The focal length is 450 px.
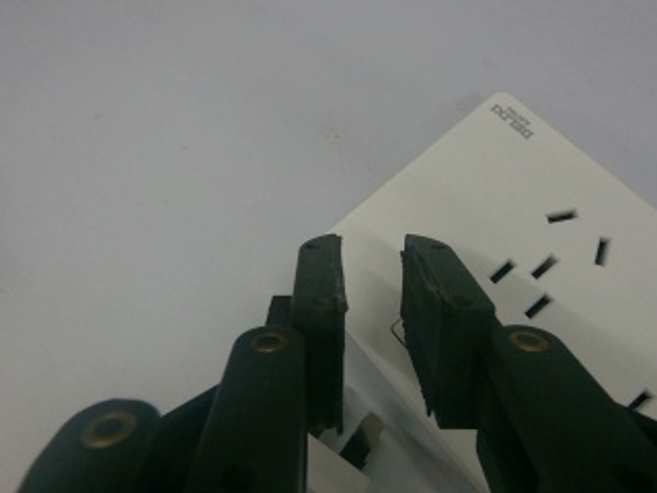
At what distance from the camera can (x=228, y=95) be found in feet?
0.62

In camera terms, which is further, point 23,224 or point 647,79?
point 23,224

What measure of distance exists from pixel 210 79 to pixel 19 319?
0.12 m

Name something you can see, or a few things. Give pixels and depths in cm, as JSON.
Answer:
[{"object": "flat white plastic power strip", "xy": [606, 298], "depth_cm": 11.1}]

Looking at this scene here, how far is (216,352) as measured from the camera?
0.504ft

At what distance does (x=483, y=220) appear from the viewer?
0.12 m

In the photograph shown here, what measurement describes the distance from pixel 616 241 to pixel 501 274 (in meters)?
0.03

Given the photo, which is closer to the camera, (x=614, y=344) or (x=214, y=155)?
(x=614, y=344)

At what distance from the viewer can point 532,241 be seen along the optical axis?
0.391 ft

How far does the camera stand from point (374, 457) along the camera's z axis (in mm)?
134

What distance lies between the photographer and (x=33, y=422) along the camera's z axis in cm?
15.9

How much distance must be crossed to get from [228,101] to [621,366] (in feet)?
0.54

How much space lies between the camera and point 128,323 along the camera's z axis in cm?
16.4

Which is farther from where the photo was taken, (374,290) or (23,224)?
(23,224)

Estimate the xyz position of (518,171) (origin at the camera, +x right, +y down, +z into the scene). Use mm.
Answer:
(54, -21, 126)

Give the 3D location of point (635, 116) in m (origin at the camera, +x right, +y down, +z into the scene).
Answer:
(0.105, -0.045, 0.151)

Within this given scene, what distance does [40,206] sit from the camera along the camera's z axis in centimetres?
18.8

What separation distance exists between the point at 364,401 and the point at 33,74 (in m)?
0.22
